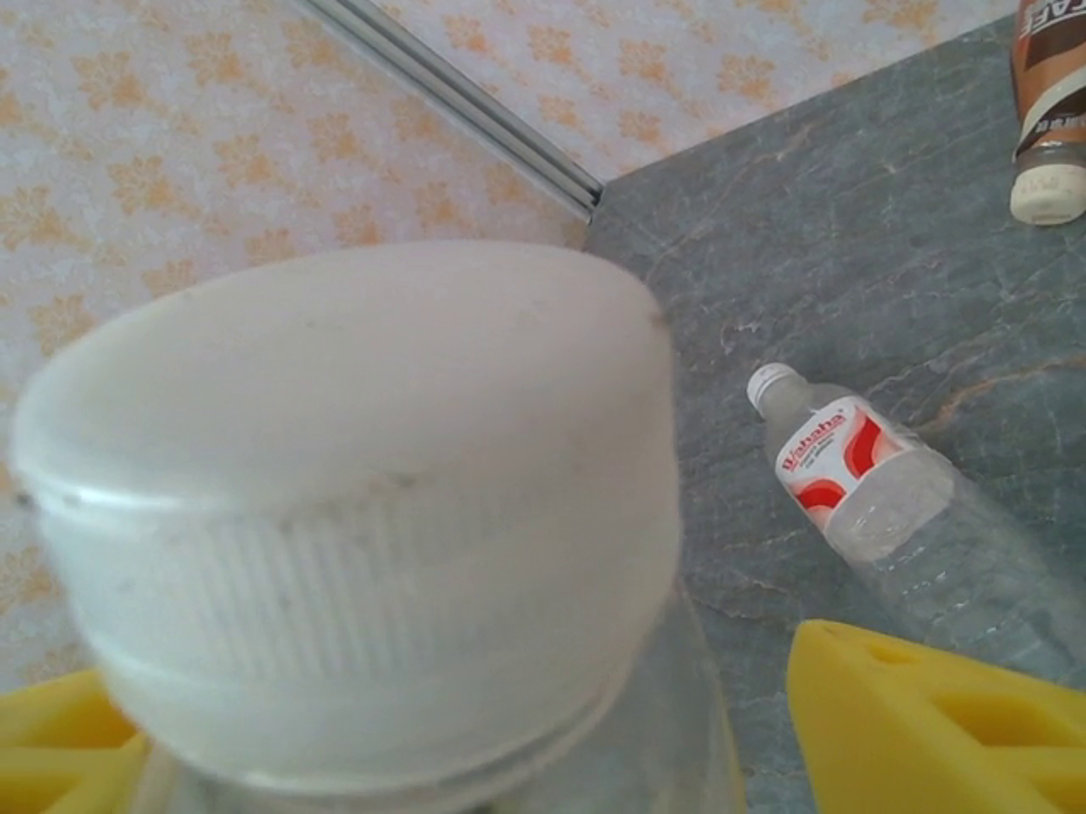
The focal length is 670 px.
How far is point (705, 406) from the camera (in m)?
0.491
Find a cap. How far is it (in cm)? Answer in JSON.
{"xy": [1049, 190], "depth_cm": 32.3}
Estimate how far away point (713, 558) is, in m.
0.427
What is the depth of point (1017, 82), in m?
0.348
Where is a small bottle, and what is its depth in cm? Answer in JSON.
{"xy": [968, 584], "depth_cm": 25.7}
